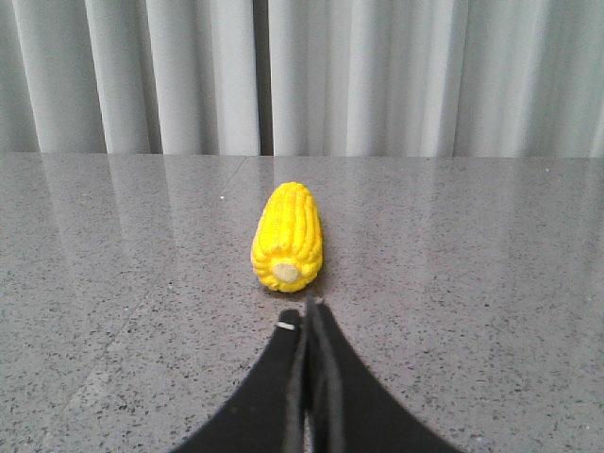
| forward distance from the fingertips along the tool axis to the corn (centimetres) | 19.5 |
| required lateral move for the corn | left |
